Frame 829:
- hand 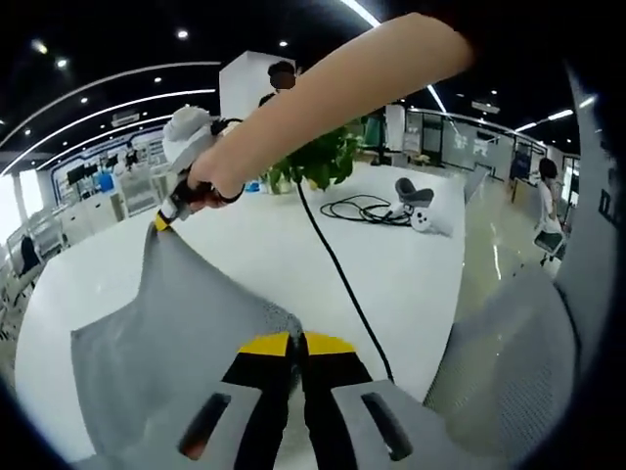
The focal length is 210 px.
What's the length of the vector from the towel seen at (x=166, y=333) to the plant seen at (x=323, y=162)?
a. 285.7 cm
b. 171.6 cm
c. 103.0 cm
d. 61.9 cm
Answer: d
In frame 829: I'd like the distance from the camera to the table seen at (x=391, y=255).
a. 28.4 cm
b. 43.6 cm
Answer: b
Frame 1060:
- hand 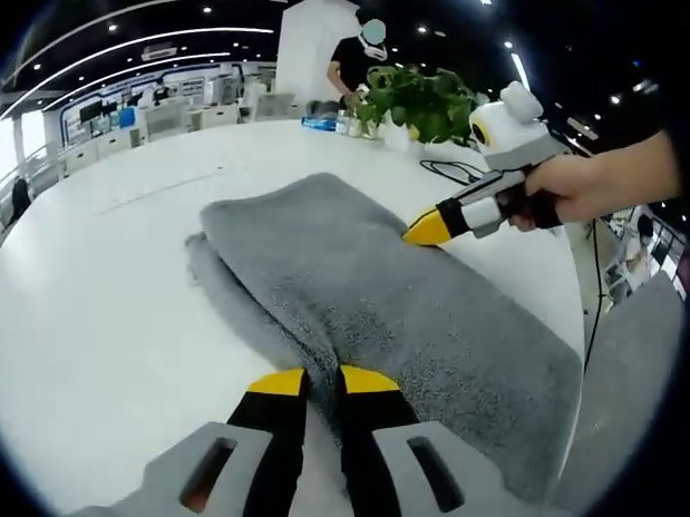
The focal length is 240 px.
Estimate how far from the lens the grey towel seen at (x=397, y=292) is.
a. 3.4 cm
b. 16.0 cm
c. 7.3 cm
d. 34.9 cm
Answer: b
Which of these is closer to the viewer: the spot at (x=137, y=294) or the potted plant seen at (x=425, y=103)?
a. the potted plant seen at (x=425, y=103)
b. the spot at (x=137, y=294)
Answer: b
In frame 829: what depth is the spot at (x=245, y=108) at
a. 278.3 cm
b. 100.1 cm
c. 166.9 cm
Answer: a
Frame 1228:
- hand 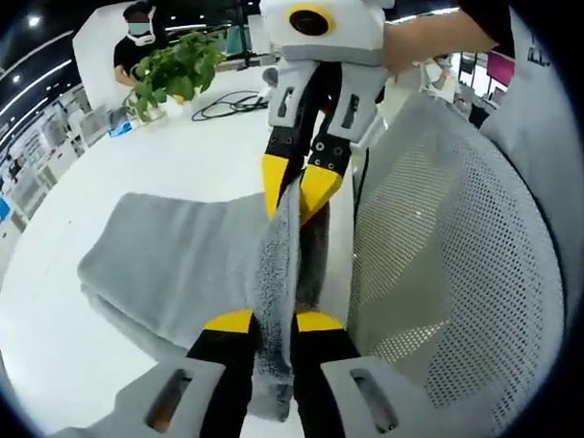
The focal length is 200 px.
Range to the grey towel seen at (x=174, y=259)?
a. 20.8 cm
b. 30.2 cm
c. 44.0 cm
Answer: a
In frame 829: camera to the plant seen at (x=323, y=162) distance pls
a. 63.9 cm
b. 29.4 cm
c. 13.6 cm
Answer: a
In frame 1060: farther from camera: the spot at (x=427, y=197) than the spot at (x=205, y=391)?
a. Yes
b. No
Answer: a
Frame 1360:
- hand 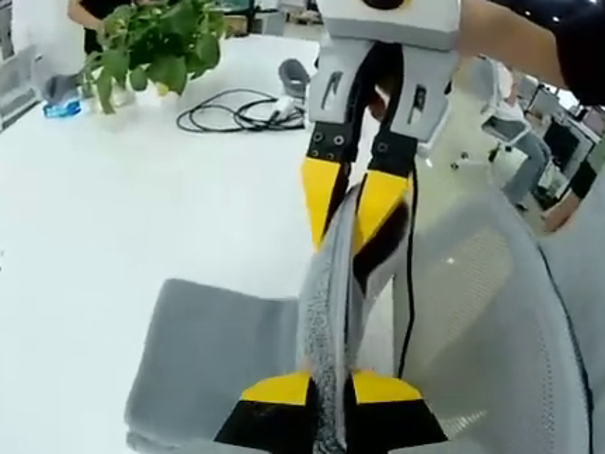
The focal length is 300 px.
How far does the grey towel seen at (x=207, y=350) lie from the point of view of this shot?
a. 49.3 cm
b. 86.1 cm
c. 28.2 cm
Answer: c
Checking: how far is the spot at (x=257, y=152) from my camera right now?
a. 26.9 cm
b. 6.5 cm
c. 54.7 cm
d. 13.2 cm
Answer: c
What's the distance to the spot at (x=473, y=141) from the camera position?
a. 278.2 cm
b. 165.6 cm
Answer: a
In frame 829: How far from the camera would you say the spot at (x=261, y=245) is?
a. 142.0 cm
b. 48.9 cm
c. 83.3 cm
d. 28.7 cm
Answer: b
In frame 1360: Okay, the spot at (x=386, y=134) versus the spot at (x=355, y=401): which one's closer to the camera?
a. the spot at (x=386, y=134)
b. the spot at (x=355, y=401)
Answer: b
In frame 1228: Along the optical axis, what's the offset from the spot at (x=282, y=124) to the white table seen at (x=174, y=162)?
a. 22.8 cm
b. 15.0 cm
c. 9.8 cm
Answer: a
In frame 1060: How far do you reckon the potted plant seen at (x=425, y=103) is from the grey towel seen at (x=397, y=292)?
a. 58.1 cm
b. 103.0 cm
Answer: a
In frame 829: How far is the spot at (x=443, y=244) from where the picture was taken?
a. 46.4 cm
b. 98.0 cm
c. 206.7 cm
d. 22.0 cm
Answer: a
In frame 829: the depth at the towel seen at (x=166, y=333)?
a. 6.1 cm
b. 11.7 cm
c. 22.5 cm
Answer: c
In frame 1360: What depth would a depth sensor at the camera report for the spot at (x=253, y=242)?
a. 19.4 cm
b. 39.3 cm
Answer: b
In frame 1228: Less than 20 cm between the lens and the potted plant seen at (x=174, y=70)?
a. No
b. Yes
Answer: a
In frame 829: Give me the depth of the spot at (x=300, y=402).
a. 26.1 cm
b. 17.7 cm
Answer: b
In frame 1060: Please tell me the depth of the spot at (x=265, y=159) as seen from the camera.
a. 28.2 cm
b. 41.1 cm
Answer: b
